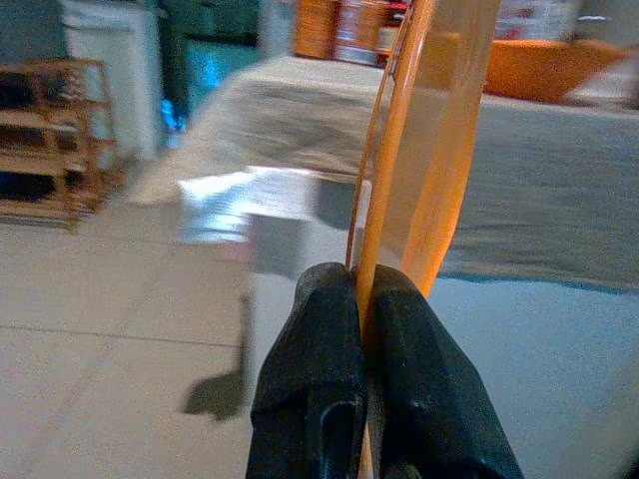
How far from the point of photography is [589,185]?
0.443 meters

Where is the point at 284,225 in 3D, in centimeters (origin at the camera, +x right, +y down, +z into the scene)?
(-4.7, -1.6, 48.5)

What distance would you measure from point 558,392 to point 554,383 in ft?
0.074

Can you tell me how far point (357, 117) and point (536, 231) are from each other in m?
0.256

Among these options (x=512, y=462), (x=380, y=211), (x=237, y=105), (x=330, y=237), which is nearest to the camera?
(x=512, y=462)

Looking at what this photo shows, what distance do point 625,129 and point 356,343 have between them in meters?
0.481

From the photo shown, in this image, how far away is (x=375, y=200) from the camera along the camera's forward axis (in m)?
0.076

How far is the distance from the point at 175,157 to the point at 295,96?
13.2cm

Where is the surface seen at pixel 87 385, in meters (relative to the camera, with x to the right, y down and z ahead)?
(-0.581, 0.364, 0.993)

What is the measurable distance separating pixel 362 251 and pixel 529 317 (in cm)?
55.5

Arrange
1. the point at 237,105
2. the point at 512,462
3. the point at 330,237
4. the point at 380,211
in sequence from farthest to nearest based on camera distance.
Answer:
the point at 330,237
the point at 237,105
the point at 380,211
the point at 512,462

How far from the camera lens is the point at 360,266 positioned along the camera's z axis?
0.258 feet

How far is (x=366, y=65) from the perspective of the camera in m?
0.789

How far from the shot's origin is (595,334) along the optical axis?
562 mm

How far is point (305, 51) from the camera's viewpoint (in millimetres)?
800

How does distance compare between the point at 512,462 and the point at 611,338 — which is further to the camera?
the point at 611,338

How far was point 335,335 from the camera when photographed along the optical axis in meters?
0.066

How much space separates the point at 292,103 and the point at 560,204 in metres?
0.318

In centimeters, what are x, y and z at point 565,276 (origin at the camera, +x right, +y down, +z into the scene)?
(30.7, 4.9, 51.3)

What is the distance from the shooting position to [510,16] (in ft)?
2.311

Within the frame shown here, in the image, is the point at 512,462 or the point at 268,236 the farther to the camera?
the point at 268,236

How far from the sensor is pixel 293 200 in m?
0.430

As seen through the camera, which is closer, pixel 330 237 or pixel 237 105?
pixel 237 105
